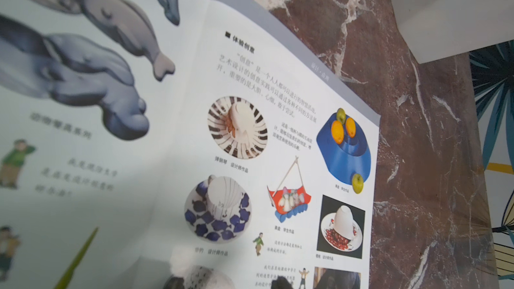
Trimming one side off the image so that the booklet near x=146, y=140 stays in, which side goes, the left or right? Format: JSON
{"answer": "right"}
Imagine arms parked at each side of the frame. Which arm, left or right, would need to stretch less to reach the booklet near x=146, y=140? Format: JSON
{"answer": "left"}
